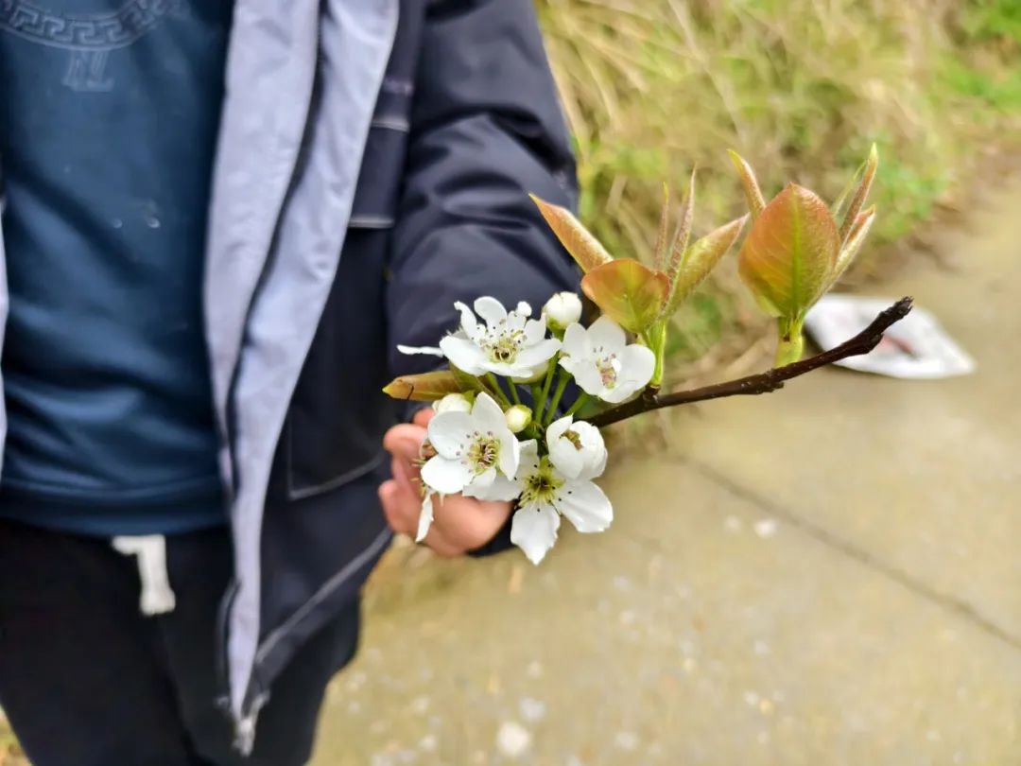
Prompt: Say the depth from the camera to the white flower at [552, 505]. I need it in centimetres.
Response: I'd estimate 39.5 centimetres.

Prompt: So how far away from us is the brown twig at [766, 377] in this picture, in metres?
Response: It's about 0.374 metres away.

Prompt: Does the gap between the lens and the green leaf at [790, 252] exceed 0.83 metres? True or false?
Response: False.

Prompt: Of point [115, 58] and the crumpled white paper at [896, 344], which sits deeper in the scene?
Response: The crumpled white paper at [896, 344].

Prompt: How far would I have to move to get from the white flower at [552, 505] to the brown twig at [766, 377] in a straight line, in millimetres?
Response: roughly 77 millimetres

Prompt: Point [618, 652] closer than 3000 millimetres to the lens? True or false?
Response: True.

